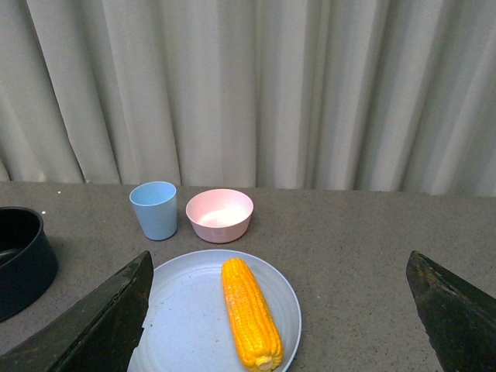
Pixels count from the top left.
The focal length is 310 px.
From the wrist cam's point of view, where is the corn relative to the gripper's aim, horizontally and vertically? left: 0.00m and down: 0.23m
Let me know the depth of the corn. ~0.33m
